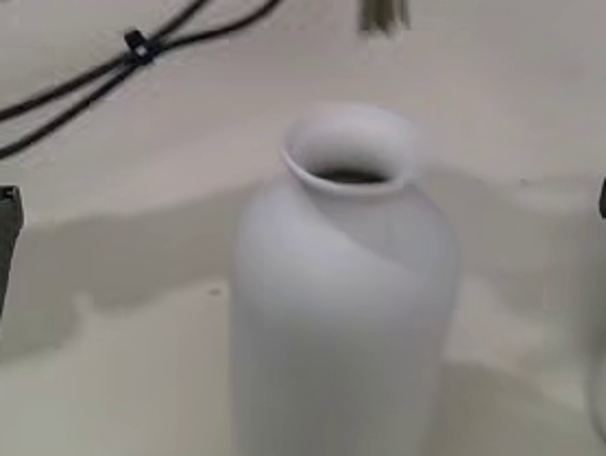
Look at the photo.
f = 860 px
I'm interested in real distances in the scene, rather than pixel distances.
<question>Say how far the spot at pixel (190, 324) is from the spot at pixel (358, 387). Roughly is fine.</question>
<answer>It's about 131 millimetres.</answer>
<question>Can you measure the spot at pixel (321, 204) to the spot at pixel (293, 129)? Roughly is fine.</question>
<answer>My estimate is 27 millimetres.</answer>
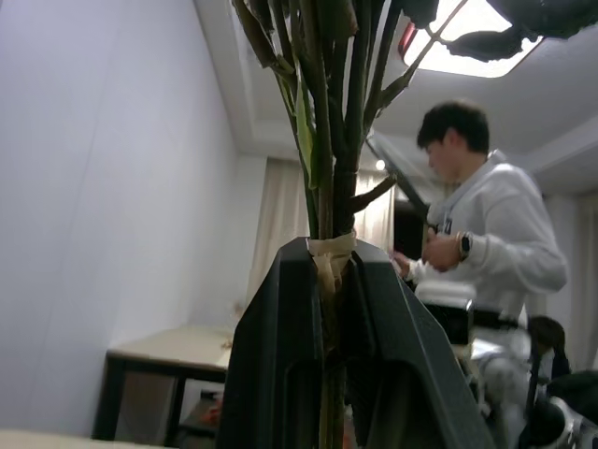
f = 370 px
<question>Say how far the spot at pixel (342, 25) is from the spot at pixel (312, 50). Roughly is fine.</question>
<answer>It's about 8 millimetres.</answer>
<question>Can you measure the spot at pixel (378, 71) to the spot at pixel (488, 210)? Roughly is fine.</question>
<answer>My estimate is 1080 millimetres.</answer>
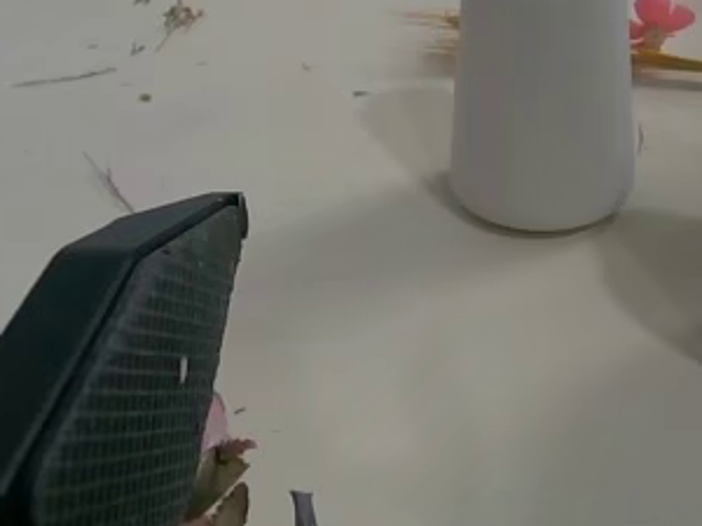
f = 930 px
<question>Say how far the spot at pixel (148, 506) is from the spot at pixel (515, 160). Roughly is fine.</question>
<answer>It's about 279 millimetres.</answer>
<question>Can you measure the spot at pixel (186, 400) to the spot at pixel (485, 220)? Roughly is fine.</question>
<answer>My estimate is 302 millimetres.</answer>
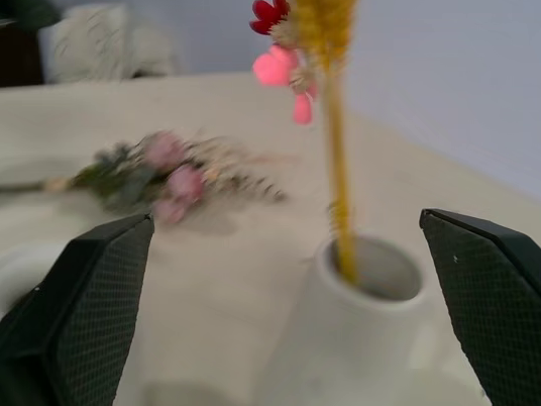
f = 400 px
<question>Say how far the spot at pixel (167, 183) is from the spot at pixel (349, 245). Roughly is fine.</question>
<answer>It's about 235 millimetres.</answer>
<question>Can you measure the spot at pixel (55, 175) to the spot at pixel (45, 208)? Roughly is fine.</question>
<answer>My estimate is 66 millimetres.</answer>
